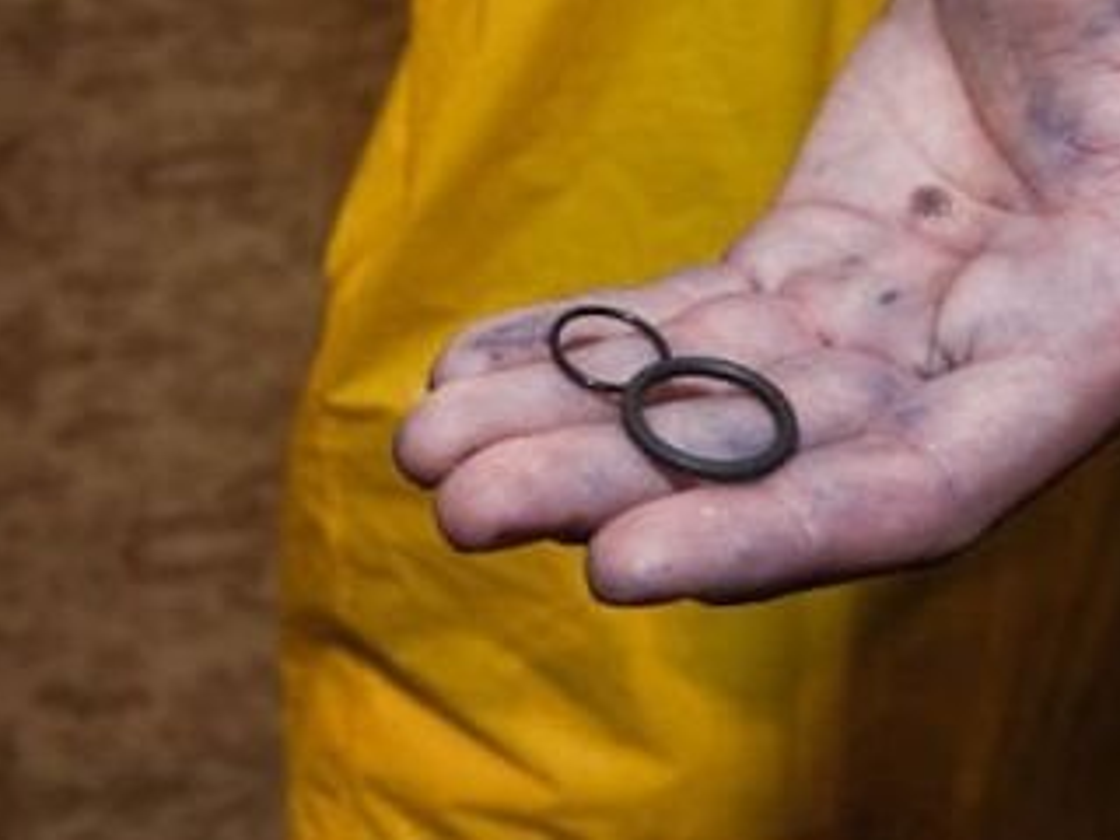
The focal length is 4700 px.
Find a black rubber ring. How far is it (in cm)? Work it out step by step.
Pixel: (698, 460)
Edge pixels: (624, 397), (799, 442)
Size in the image = √((799 - 624)² + (442 - 397)²) = 181 px
Real size ≈ 2.9 cm
Distance = focal length × real size / size in the image = 4700 × 2.9 / 181 = 75.3 cm
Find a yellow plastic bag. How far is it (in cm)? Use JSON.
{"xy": [684, 99], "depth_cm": 94.8}
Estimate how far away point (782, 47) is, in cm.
94.8
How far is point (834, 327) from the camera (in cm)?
78.4
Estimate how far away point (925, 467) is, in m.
0.751
